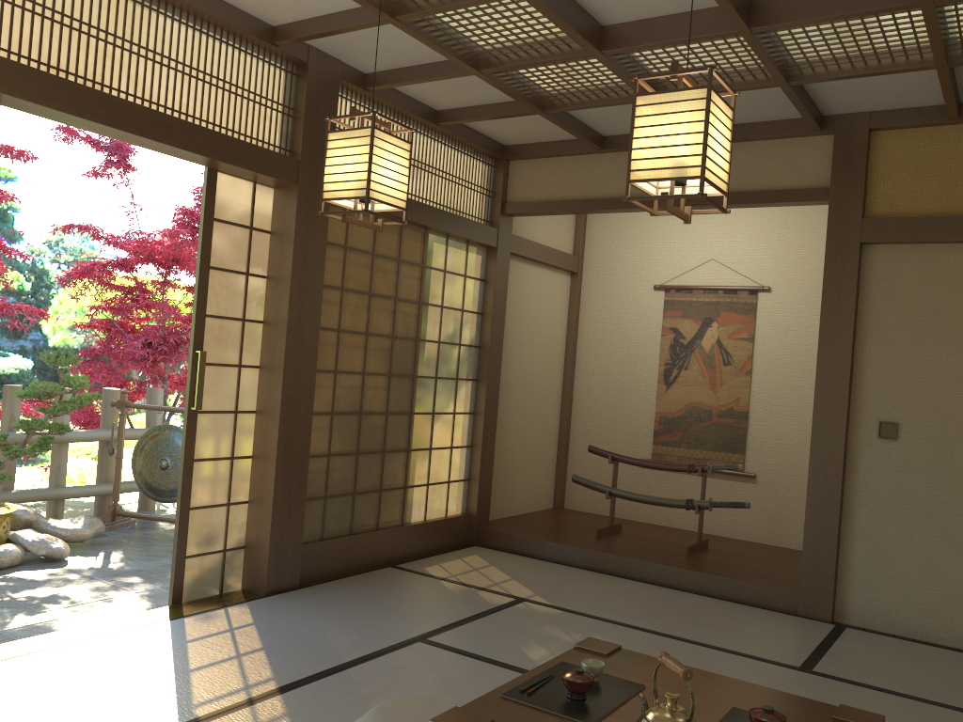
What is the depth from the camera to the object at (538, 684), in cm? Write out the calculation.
Opposite edges: (526, 693), (554, 675)
Physical span parallel to the image plane ≈ 10.5 cm
Span in the image = sqrt((554 - 526)^2 + (693 - 675)^2) = 33 px
Focal length ≈ 830 px
Depth = focal length * physical span / span in the image = 830 * 10.5 / 33 = 264.1 cm
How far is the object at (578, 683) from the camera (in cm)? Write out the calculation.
Opposite edges: (562, 679), (594, 679)
Physical span parallel to the image plane ≈ 9.8 cm
Span in the image = 594 - 562 = 32 px
Depth = focal length * physical span / span in the image = 830 * 9.8 / 32 = 254.2 cm
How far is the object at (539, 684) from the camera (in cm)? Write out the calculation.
Opposite edges: (519, 691), (555, 675)
Physical span parallel to the image plane ≈ 12.3 cm
Span in the image = sqrt((555 - 519)^2 + (691 - 675)^2) = 39 px
Depth = focal length * physical span / span in the image = 830 * 12.3 / 39 = 261.8 cm
